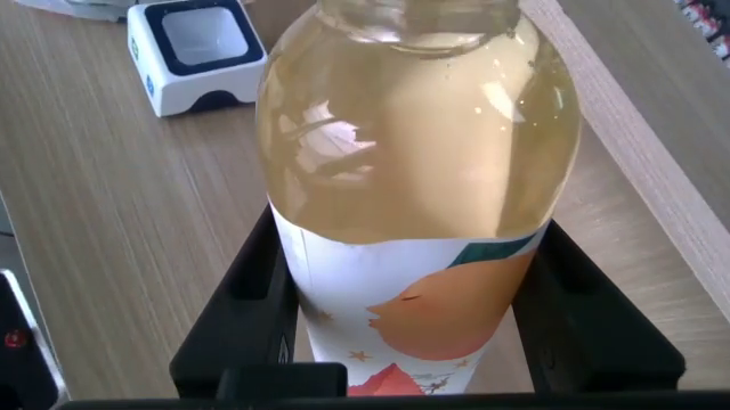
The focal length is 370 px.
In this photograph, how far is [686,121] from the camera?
0.779 feet

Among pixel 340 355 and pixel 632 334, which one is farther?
pixel 340 355

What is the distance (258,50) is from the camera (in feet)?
1.22

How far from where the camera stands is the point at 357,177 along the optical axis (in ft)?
0.22

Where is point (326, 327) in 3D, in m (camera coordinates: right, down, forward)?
(-0.010, 0.031, 0.094)

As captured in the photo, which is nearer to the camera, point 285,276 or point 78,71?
point 285,276

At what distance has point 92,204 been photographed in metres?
0.32

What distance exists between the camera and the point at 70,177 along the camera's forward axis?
0.32 m

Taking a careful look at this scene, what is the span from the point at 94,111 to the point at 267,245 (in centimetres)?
35.9

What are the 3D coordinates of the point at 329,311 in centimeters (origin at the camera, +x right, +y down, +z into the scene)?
(-0.8, 2.5, 8.8)

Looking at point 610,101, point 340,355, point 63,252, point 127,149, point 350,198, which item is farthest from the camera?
point 127,149

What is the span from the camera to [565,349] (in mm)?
76

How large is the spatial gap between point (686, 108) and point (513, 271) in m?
0.26

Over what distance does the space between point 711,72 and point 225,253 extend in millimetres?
431

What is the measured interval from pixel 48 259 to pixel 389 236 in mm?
338

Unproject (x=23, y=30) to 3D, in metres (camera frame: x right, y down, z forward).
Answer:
(-0.322, -0.166, 0.352)

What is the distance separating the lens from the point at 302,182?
7.1cm

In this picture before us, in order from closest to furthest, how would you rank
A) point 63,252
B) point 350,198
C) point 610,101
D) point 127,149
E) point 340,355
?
point 350,198, point 340,355, point 610,101, point 63,252, point 127,149

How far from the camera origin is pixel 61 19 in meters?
0.37

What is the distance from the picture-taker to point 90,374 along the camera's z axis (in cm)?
27.4

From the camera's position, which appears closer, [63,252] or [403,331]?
[403,331]

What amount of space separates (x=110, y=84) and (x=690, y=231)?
479 millimetres

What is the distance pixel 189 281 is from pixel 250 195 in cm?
10.2
